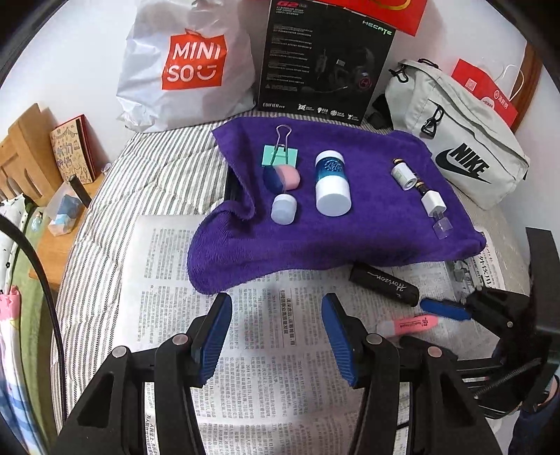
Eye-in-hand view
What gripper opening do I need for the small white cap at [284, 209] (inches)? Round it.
1 inch.
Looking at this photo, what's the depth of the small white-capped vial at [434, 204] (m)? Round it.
0.24 meters.
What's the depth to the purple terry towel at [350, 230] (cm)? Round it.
22 centimeters.
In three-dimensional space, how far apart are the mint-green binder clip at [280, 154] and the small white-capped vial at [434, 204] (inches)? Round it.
9 inches.
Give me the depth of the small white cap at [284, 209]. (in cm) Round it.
20 centimeters.
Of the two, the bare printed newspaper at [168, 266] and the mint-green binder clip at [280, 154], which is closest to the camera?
The bare printed newspaper.
